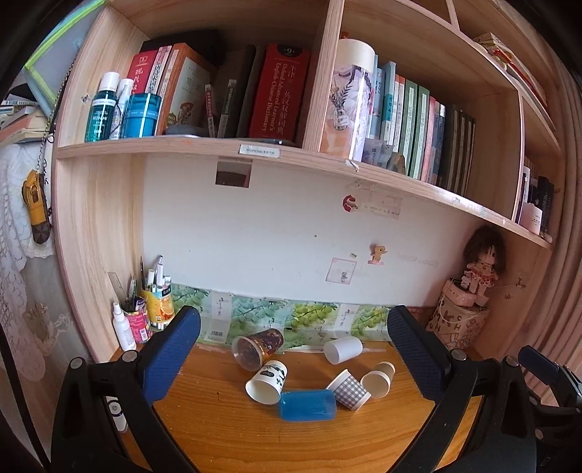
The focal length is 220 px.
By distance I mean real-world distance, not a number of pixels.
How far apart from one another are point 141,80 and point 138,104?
0.10 meters

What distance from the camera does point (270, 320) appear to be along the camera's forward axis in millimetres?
615

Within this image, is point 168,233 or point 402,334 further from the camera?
point 168,233

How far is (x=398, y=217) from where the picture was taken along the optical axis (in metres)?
0.55

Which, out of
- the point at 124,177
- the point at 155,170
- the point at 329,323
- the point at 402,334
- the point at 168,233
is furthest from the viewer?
the point at 329,323

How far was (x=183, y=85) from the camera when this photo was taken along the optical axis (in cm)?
31.5

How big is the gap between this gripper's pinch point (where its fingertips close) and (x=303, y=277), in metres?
0.46

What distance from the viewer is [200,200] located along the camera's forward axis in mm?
502

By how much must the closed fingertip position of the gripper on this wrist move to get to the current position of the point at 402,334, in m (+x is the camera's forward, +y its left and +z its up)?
(-0.042, -0.052, -0.008)

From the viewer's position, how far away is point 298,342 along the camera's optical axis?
1.888ft

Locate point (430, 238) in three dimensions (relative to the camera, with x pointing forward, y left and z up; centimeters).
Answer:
(57.8, -41.3, 1.3)

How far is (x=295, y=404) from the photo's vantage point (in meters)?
0.33

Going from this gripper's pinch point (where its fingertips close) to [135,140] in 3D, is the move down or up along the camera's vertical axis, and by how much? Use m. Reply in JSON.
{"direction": "up", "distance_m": 0.150}

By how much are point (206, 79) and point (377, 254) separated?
610 mm

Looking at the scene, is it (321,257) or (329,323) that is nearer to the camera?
(321,257)

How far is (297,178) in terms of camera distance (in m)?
0.50

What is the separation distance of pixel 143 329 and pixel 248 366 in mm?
274

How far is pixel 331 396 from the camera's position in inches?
13.72

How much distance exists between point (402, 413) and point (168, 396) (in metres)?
0.51

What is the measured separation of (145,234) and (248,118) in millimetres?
419

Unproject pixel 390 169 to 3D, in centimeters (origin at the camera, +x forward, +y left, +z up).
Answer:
(25.8, -12.7, 9.5)

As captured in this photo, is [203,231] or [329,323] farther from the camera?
[329,323]

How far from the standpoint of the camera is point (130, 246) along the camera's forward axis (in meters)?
0.45

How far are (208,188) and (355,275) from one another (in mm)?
442

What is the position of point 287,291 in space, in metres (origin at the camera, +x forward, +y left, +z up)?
(0.593, 0.011, -0.129)

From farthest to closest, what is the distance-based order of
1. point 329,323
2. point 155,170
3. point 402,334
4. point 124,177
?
point 329,323 > point 155,170 > point 124,177 > point 402,334

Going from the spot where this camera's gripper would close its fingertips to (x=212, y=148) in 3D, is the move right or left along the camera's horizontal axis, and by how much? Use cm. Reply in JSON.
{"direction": "left", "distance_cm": 7.9}
